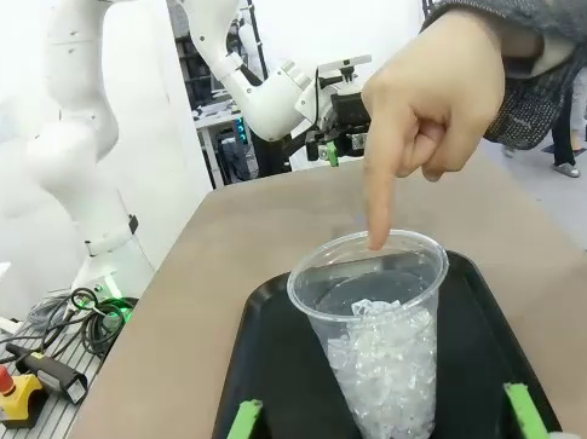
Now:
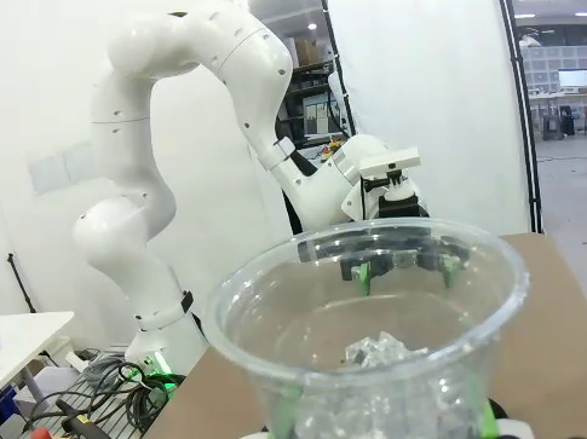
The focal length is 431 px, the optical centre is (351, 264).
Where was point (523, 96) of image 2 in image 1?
hidden
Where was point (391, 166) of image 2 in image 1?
[346, 62]
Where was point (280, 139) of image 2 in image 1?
[230, 52]
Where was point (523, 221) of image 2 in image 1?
hidden
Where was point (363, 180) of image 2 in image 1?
[318, 78]
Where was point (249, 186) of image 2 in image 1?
[172, 132]
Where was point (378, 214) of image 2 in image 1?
[332, 109]
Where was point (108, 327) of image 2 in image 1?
[32, 296]
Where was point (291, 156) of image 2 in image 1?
[240, 68]
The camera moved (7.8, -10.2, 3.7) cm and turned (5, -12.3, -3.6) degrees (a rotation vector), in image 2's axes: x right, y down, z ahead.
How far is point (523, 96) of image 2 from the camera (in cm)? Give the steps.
Match in image 1: hidden, so can't triangulate
Depth ≈ 200.7 cm
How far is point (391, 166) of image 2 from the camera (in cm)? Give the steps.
Match in image 1: (346, 62)
Lens distortion: too large to triangulate
Depth ≈ 51.5 cm
